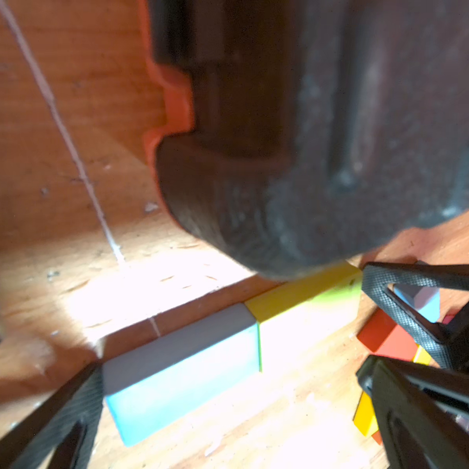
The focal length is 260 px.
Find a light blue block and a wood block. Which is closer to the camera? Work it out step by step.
Light blue block: pixel (161, 380), depth: about 9.1 cm
Wood block: pixel (309, 306), depth: about 11.7 cm
Comparison: 9.1 < 11.7
Answer: light blue block
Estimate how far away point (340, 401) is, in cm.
20.4
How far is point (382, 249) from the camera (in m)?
0.159
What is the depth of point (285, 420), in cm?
17.3
